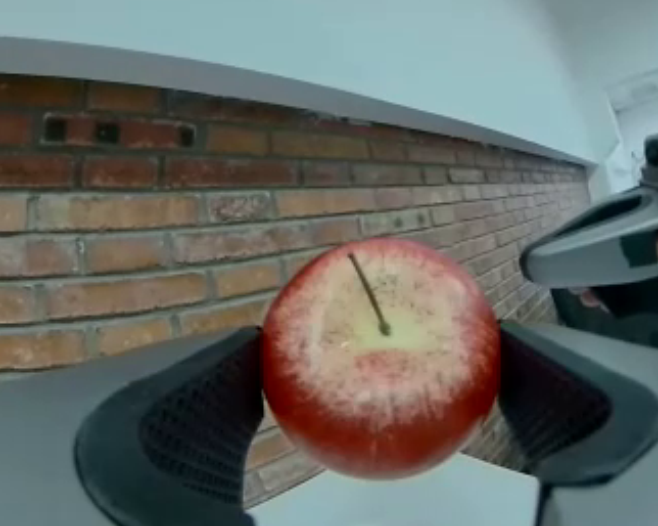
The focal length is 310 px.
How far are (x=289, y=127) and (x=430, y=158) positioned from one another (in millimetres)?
417

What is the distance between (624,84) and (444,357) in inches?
137.60

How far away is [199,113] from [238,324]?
336 millimetres

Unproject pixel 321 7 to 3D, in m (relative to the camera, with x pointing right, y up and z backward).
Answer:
(-0.028, 0.420, -0.403)

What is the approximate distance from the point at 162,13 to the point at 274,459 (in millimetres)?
675

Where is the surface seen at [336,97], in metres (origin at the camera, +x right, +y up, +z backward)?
(0.005, 0.271, -0.459)

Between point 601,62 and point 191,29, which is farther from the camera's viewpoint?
point 601,62

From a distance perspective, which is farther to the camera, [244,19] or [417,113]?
[417,113]

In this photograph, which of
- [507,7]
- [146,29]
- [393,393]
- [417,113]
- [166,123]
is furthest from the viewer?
[507,7]

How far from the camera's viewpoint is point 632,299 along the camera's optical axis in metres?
0.152

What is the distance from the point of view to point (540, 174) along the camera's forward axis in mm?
1277

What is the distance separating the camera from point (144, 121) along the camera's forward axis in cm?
40.0

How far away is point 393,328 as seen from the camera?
0.075m

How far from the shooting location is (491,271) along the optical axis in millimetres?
925

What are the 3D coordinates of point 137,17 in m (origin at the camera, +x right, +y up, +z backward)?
(-0.237, 0.263, -0.263)

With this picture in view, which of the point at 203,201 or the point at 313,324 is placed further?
the point at 203,201

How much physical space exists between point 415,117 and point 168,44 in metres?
0.489

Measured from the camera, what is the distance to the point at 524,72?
94.1 centimetres

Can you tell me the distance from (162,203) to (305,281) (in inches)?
16.66

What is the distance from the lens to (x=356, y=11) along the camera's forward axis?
44.6 centimetres

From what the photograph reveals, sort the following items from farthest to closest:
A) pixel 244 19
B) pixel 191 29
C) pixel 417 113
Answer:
1. pixel 417 113
2. pixel 244 19
3. pixel 191 29

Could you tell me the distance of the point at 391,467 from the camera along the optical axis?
0.244 feet

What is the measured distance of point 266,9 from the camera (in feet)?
1.151
